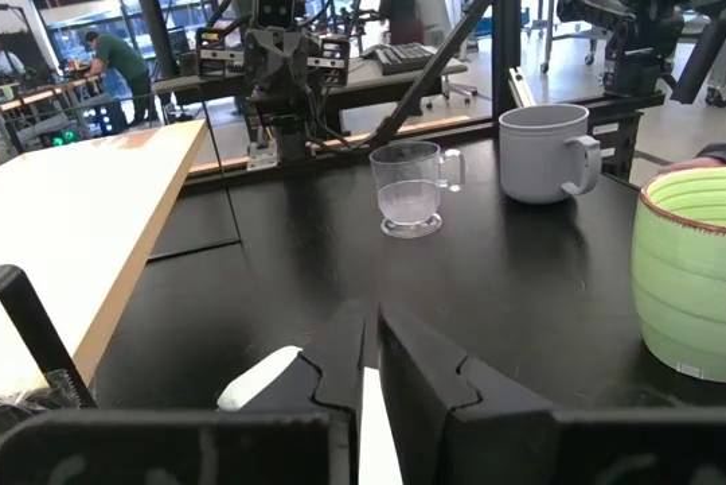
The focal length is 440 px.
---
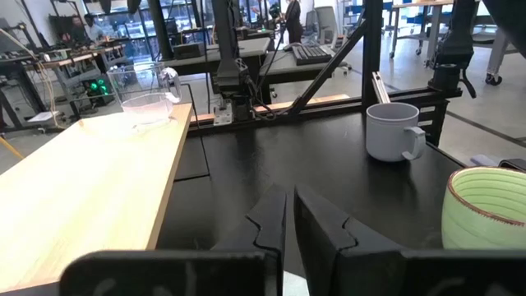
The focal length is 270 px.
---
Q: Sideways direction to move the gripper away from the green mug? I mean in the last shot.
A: Left
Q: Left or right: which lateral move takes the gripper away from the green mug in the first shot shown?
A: Left
